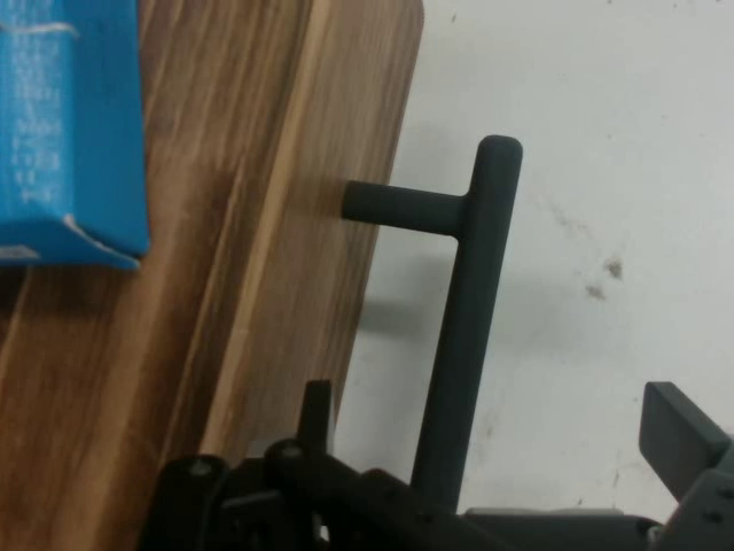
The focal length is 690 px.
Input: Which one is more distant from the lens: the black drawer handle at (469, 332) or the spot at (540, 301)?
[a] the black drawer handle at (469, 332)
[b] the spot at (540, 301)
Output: b
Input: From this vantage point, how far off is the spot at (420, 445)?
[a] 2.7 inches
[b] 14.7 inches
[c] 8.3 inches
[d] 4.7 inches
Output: c
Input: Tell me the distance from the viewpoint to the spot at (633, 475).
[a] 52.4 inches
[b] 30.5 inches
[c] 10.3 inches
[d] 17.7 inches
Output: c
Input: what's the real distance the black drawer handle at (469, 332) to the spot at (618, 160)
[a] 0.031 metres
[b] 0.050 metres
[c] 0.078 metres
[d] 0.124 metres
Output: d
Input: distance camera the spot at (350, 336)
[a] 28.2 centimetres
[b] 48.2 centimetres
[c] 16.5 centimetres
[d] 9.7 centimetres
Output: a
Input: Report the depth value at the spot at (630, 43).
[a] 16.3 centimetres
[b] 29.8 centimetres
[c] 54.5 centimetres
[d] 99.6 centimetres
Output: b
